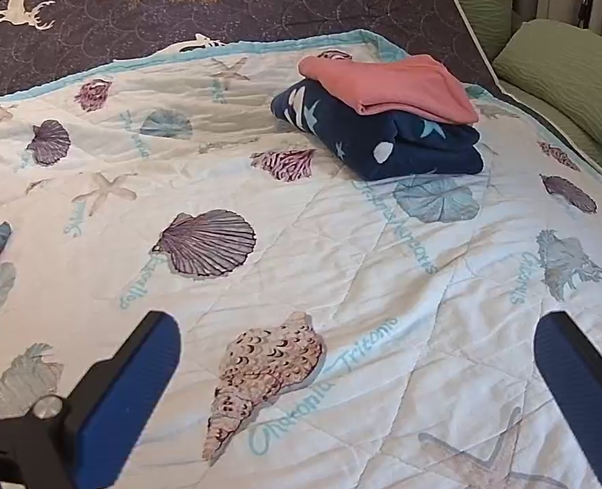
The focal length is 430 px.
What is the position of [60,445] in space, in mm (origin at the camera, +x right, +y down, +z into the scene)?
(-46, 39, 65)

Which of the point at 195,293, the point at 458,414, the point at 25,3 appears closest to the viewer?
the point at 458,414

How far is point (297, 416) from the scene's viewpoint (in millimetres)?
277

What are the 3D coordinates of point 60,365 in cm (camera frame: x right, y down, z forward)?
(-21.0, 10.8, 31.7)

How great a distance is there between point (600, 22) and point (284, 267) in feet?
4.377

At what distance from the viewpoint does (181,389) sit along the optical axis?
0.301 m

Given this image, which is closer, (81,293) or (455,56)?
(81,293)

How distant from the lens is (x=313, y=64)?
58.6 cm

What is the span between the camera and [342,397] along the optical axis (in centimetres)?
28.6

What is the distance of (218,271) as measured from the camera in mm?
405

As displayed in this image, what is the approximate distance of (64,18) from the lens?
892 mm

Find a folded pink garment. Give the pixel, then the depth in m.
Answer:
(395,86), 0.491 m

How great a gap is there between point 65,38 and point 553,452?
121.9 cm

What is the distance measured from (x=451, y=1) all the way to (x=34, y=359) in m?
1.306

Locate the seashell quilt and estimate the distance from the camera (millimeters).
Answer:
(305, 258), 409 millimeters

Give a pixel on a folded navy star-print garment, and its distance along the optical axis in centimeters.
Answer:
(395,145), 49.8 centimeters

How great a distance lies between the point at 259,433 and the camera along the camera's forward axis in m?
0.269

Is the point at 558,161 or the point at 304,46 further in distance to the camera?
the point at 304,46

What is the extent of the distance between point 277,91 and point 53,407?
862mm

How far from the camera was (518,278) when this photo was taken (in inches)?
14.60
